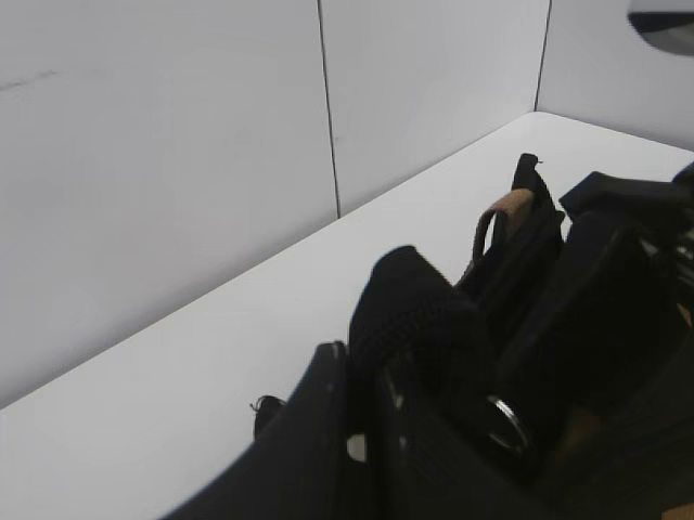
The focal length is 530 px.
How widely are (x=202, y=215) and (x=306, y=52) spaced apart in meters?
0.175

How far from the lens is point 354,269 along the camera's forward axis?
522 mm

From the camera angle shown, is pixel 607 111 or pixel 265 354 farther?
pixel 607 111

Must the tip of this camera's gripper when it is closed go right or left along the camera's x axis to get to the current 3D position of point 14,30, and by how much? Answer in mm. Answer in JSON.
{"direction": "left", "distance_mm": 211}

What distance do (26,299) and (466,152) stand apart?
1.702 ft

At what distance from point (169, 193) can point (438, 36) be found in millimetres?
340

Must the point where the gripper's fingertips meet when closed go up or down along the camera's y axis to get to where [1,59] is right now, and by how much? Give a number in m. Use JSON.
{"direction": "up", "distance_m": 0.148}

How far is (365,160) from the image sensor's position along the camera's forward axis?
597 millimetres

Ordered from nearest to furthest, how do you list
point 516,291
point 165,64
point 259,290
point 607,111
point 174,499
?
point 516,291, point 174,499, point 165,64, point 259,290, point 607,111

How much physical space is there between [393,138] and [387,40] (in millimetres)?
109

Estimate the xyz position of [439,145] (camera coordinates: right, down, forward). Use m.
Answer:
(0.117, -0.122, 0.674)

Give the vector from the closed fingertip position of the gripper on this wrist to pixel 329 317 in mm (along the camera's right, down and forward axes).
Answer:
(-18, 35, 350)

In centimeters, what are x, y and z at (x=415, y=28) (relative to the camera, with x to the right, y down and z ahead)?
(7.2, -22.4, 56.2)

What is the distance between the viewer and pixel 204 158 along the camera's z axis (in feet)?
1.518

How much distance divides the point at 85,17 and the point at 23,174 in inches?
4.57

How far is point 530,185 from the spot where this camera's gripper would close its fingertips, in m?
0.197

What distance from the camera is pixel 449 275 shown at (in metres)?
0.502

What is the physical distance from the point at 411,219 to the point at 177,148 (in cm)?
25.8

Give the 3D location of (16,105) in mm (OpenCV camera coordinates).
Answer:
(-218, -91, 356)

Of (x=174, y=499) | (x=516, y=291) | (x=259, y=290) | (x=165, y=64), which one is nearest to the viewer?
(x=516, y=291)

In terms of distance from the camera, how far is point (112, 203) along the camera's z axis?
16.79 inches

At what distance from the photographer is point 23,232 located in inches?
15.41

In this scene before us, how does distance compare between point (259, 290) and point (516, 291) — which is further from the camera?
point (259, 290)

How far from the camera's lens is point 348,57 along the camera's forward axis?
520mm

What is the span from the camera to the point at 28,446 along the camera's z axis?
0.390 m

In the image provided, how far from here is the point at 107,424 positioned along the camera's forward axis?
1.310 feet

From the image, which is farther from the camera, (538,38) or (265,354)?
(538,38)
